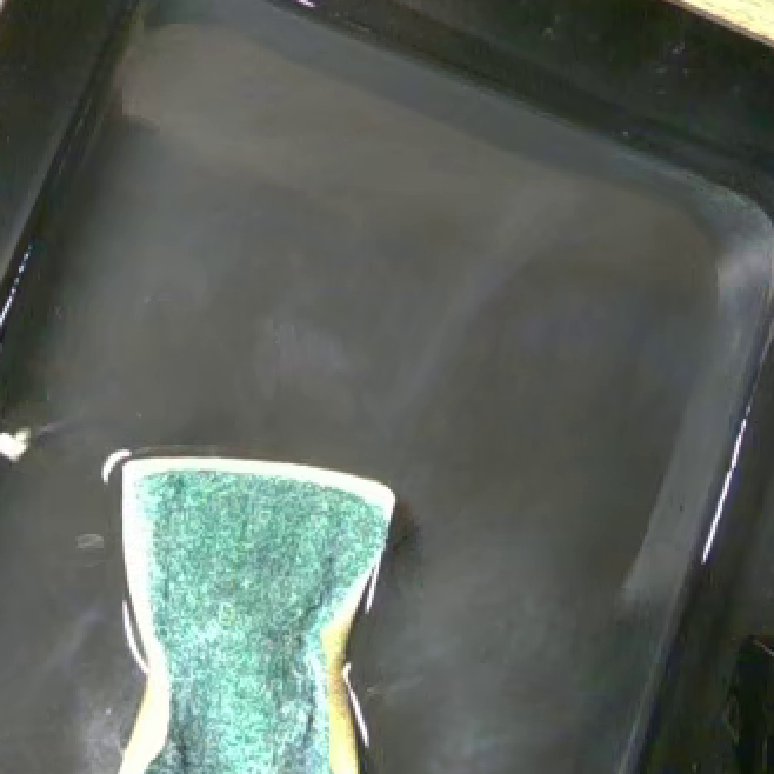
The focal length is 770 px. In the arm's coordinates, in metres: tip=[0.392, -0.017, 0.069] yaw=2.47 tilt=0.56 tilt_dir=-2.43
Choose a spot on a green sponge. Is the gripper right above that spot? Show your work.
Green sponge: pixel (250, 535)
Going straight down, the gripper lands at: (310, 612)
Error right in the picture ≈ -0.012 m
Error up in the picture ≈ 0.015 m
Picture right, in the arm's axes = (cos(yaw), sin(yaw)) = (cos(2.47), sin(2.47)) = (-0.783, 0.622)
Picture up, in the arm's axes = (-sin(yaw), cos(yaw)) = (-0.622, -0.783)
Move = error right * picture right + error up * picture up = -0.012 * (-0.783, 0.622) + 0.015 * (-0.622, -0.783) = (0.000, -0.019) m
Goal = tip + move = (0.392, -0.017) + (0.000, -0.019) = (0.392, -0.036) m
Distance to move = sqrt(0.000^2 + (-0.019)^2) = 0.019 m
Lined up (within 0.02 m)? 0.019 < 0.02, so yes
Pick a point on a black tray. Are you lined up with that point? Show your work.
Black tray: pixel (485, 243)
Going straight down, the gripper lands at: (310, 612)
Error right in the picture ≈ 0.041 m
Error up in the picture ≈ 0.083 m
Picture right, in the arm's axes = (cos(yaw), sin(yaw)) = (cos(2.47), sin(2.47)) = (-0.783, 0.622)
Picture up, in the arm's axes = (-sin(yaw), cos(yaw)) = (-0.622, -0.783)
Move = error right * picture right + error up * picture up = 0.041 * (-0.783, 0.622) + 0.083 * (-0.622, -0.783) = (-0.084, -0.039) m
Goal = tip + move = (0.392, -0.017) + (-0.084, -0.039) = (0.308, -0.056) m
Distance to move = sqrt((-0.084)^2 + (-0.039)^2) = 0.093 m
Lined up (within 0.02 m)? 0.093 >= 0.02, so no
